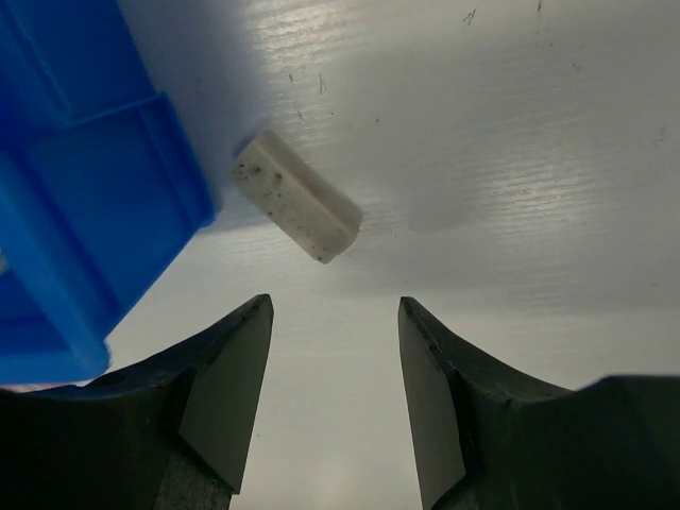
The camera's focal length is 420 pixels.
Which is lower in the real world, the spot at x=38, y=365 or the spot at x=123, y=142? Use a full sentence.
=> The one that's lower is the spot at x=123, y=142.
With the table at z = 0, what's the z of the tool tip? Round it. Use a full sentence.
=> To bring its tips level with the table, the hand must descend 4 cm.
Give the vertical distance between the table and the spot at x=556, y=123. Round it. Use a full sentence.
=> The spot at x=556, y=123 is 0 cm above the table.
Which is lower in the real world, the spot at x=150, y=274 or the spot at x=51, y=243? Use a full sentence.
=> The one that's lower is the spot at x=150, y=274.
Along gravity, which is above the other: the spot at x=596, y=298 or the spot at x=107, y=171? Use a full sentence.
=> The one that's higher is the spot at x=107, y=171.
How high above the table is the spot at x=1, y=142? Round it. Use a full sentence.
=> Relative to the table, the height of the spot at x=1, y=142 is 7 cm.
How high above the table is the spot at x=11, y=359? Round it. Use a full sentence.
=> The spot at x=11, y=359 is 8 cm above the table.
